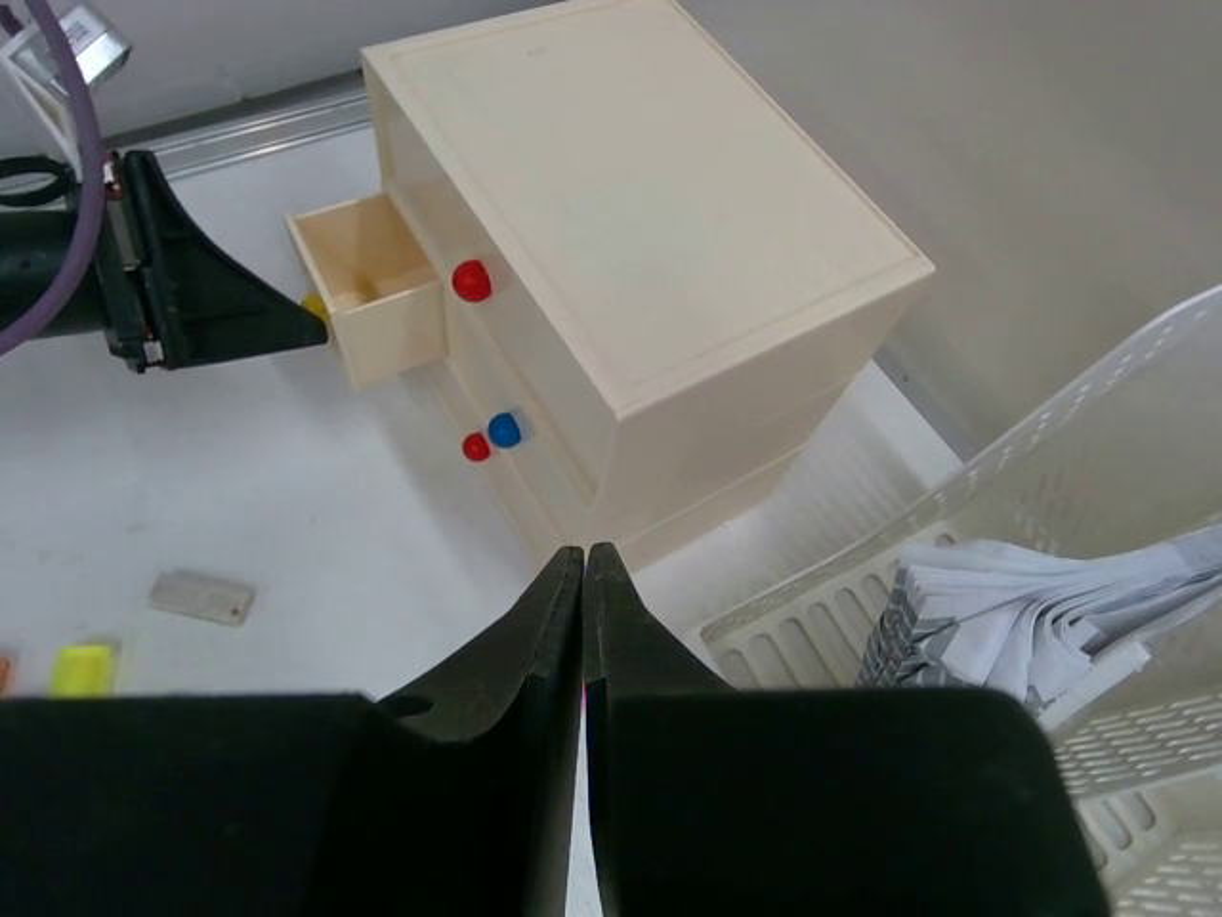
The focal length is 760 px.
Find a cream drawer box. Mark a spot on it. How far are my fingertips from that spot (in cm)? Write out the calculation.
Where the fingertips would meet: pixel (588, 561), depth ≈ 14.9 cm
Cream drawer box: pixel (673, 281), depth ≈ 30.6 cm
Ahead = object depth - fingertip depth = 30.6 - 14.9 = 15.7 cm
Right of the fingertips ≈ 2.9 cm
Down from the fingertips ≈ -9.3 cm
Straight-line distance = √(ahead² + right² + down²) = √(15.7² + 2.9² + (-9.3)²) = 18.5 cm
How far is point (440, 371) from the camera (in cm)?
49.7
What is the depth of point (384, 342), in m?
0.414
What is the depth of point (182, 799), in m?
0.031
